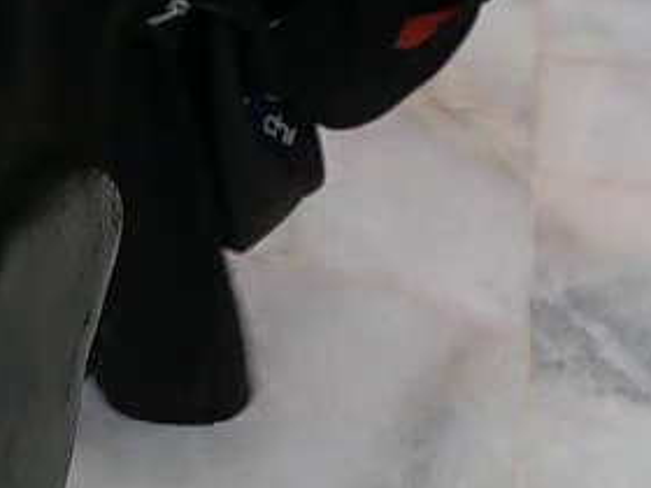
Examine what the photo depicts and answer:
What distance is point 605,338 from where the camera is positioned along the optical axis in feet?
2.864

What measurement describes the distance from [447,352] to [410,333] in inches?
1.48

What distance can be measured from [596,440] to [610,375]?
6.3 cm

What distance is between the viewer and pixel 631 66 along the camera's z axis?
1.011 meters

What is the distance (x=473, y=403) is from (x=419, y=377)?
5.2cm

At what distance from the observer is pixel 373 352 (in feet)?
2.808

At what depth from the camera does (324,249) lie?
89.9 cm

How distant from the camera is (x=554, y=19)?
1034mm

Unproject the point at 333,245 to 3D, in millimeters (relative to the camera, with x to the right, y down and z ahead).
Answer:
(8, 1, 901)

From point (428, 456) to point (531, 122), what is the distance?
369mm

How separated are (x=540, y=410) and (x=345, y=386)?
0.175m

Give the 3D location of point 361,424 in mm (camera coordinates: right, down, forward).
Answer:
(32, 157, 827)

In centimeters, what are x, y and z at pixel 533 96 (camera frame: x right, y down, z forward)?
(21.9, -15.6, 98.7)

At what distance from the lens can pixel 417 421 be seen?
0.830 meters

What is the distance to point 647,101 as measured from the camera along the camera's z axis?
39.05 inches

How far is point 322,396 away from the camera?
83.6cm

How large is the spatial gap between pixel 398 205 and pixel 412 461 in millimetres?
250

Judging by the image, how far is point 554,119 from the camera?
3.204 feet
